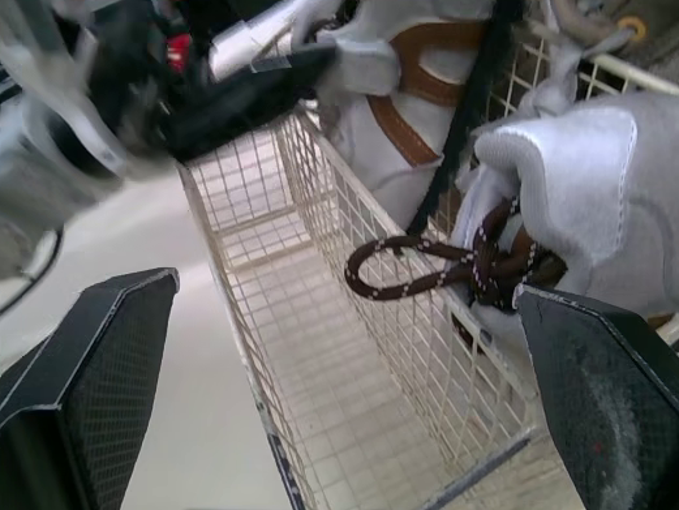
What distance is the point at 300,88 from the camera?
0.642 feet

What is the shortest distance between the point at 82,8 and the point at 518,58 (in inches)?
6.74

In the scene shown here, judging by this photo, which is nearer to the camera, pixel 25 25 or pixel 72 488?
pixel 72 488

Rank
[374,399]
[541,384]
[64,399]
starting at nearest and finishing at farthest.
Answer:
[64,399]
[541,384]
[374,399]

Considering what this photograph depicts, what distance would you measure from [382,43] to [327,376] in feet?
0.586

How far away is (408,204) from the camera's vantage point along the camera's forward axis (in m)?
0.238

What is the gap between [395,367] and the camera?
0.918 feet

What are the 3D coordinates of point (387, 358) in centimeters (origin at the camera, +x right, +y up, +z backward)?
(2.7, -5.9, -29.2)

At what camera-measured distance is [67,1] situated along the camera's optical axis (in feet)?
0.632

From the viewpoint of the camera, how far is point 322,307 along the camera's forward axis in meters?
0.329

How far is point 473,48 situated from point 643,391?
161 mm

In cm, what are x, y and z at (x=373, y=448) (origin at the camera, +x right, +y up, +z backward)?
(1.7, -9.8, -25.7)

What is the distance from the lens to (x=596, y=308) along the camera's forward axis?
81 millimetres

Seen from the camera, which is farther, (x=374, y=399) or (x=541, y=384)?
(x=374, y=399)

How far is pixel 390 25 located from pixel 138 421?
16.6 cm

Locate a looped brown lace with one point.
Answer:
[418,266]

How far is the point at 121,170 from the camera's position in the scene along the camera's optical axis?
0.225 meters

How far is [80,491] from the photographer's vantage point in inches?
2.45
